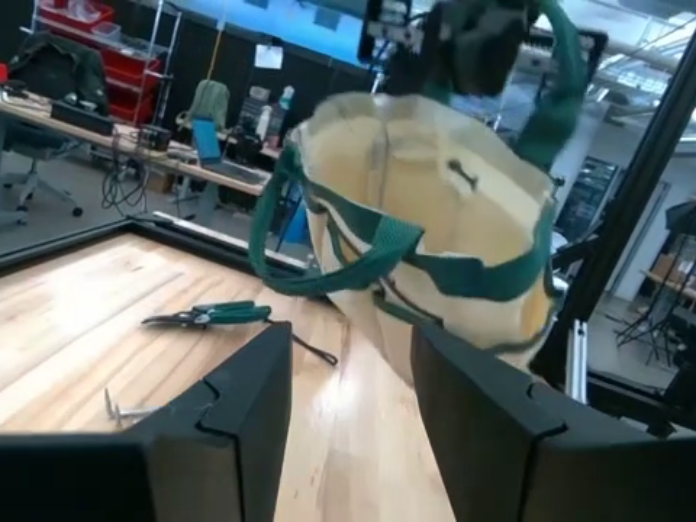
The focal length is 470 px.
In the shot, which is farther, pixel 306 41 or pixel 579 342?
pixel 306 41

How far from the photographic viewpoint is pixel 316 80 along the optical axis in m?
4.159

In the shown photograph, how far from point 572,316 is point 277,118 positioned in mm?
3661

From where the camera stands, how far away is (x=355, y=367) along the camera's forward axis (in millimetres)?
583

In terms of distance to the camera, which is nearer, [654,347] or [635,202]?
[635,202]

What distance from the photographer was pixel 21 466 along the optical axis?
3.3 cm

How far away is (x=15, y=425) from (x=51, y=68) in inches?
136.37

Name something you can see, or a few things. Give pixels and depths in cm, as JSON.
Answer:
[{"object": "pruning shears", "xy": [209, 311], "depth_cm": 54.5}]

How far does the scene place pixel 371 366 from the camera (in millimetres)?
604

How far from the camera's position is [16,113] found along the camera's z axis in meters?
1.959

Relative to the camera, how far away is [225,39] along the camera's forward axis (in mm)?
4080

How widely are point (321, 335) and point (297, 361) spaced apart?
99 millimetres

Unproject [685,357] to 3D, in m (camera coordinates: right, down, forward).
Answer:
(0.555, 0.160, 0.811)

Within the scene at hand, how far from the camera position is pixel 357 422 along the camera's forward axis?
468 millimetres

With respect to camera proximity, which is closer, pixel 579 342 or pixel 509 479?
pixel 509 479

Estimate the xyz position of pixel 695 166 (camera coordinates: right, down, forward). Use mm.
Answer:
(3078, -844, 4391)

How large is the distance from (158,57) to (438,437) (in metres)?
4.749

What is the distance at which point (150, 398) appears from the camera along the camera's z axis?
384mm
